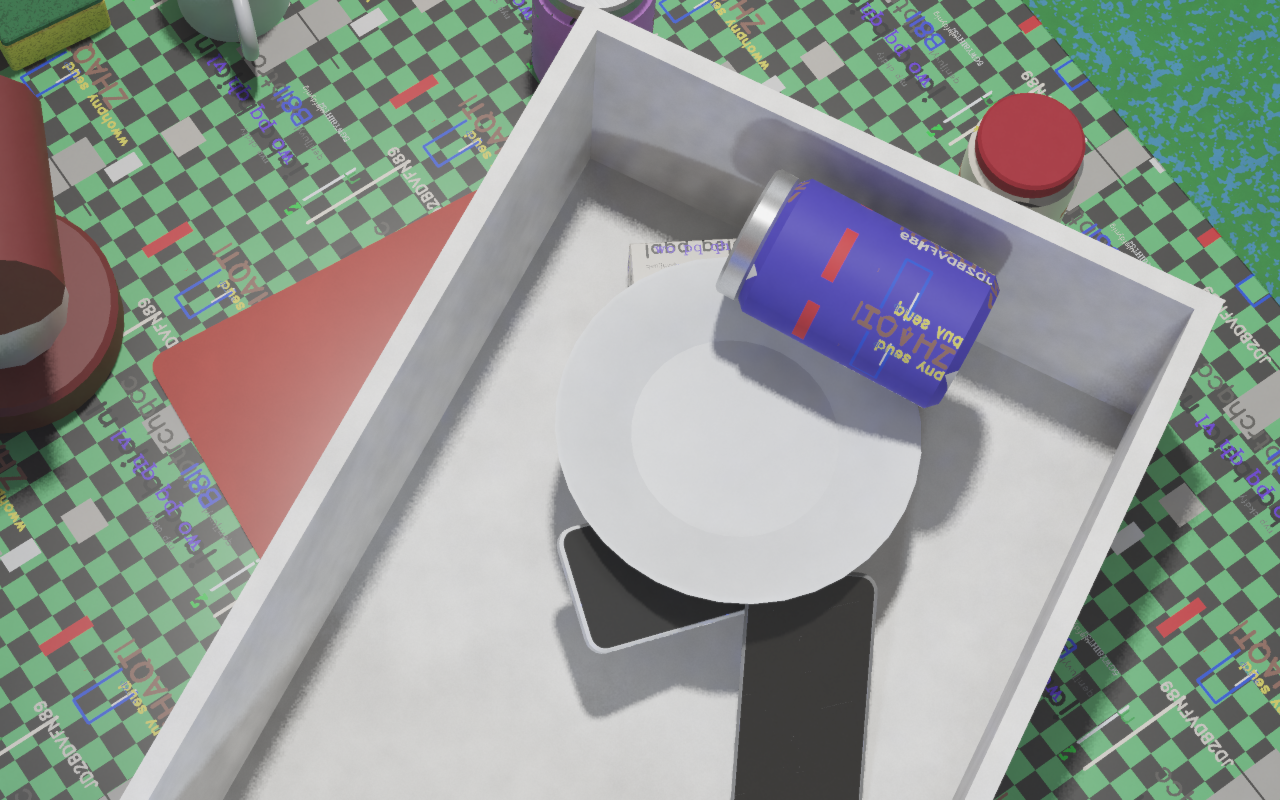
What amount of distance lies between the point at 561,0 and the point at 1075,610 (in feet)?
1.58

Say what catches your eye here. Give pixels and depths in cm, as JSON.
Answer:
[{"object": "plate", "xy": [728, 445], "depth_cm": 160.4}]

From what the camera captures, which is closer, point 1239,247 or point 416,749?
point 416,749

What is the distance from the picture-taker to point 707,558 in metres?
1.57

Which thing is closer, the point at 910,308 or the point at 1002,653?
the point at 910,308

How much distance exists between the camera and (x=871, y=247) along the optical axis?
5.061 ft

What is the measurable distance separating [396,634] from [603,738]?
0.14 meters

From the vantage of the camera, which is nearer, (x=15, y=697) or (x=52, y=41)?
(x=15, y=697)

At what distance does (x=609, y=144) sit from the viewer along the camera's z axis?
5.623ft

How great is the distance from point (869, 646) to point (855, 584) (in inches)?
1.43

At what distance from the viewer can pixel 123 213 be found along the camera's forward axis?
5.652 feet

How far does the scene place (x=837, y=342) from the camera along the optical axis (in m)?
1.55

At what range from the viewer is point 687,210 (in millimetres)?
1734

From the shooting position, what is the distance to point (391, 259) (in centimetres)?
171.8

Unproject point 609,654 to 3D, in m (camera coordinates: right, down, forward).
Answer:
(-0.018, 0.150, 1.629)

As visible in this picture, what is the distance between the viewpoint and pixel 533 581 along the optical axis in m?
1.64

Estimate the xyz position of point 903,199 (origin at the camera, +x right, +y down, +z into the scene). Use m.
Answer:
(0.152, -0.115, 1.592)

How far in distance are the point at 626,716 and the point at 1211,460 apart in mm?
395
